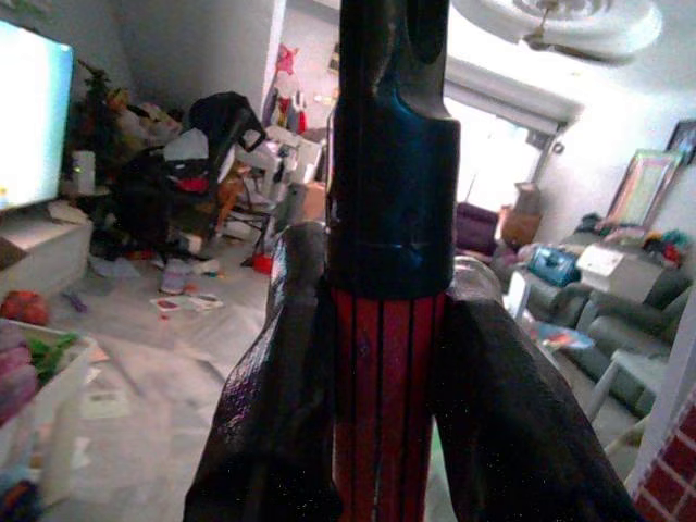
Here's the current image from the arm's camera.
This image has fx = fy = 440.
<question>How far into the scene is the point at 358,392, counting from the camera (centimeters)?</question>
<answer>The point at 358,392 sits about 7.9 cm away.</answer>
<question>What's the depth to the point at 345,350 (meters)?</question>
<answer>Maybe 0.076 m.</answer>
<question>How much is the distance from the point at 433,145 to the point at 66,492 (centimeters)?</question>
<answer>They're about 133.3 cm apart.</answer>
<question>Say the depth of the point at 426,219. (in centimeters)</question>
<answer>6.9 cm from the camera.</answer>
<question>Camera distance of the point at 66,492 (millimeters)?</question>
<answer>Somewhere near 1055 mm.</answer>
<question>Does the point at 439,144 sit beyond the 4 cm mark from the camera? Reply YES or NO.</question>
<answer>YES</answer>
